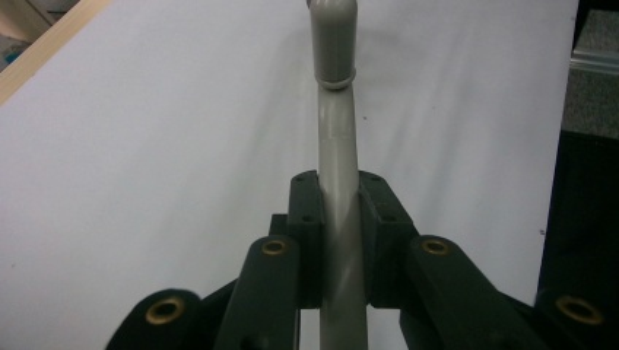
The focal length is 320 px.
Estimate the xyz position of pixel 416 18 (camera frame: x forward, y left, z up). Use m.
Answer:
(0.299, -0.102, 0.149)

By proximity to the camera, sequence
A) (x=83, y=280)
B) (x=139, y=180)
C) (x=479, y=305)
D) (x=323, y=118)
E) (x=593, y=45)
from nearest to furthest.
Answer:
(x=479, y=305) < (x=323, y=118) < (x=83, y=280) < (x=139, y=180) < (x=593, y=45)

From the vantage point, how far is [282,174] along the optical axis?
0.240 meters

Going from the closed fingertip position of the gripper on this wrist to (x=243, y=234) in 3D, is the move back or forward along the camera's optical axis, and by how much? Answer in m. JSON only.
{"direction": "forward", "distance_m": 0.108}

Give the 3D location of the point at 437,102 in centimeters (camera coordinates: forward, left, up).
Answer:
(25.1, -10.1, 5.7)

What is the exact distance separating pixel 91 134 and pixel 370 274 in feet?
1.008

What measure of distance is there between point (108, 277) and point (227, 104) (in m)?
0.164

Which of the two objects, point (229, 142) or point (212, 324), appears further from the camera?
point (229, 142)

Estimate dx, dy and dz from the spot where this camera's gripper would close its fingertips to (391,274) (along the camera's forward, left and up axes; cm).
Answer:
(-3.5, -1.1, -1.7)

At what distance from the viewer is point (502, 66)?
0.258 metres

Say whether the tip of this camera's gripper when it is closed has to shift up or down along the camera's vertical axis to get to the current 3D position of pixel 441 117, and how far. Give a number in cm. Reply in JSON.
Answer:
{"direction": "up", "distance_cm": 5.2}

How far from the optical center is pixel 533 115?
232 mm

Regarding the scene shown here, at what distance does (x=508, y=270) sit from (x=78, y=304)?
0.918 ft

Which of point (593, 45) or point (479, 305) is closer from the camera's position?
point (479, 305)

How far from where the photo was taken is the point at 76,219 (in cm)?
24.8

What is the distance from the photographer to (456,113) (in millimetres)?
244

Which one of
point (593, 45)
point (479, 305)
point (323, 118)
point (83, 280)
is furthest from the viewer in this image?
point (593, 45)

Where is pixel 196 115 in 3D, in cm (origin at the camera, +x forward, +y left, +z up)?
(28.2, 10.1, 5.3)

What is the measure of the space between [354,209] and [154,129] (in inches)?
9.69

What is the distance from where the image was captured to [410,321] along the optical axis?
0.072 metres

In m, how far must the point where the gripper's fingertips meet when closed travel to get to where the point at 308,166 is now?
0.128

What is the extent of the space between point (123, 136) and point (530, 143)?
330 mm

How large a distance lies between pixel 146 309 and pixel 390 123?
0.222 meters

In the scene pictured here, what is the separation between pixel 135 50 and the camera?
1.111ft

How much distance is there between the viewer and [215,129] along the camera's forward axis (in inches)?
10.68

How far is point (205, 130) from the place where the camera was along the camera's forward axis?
272mm
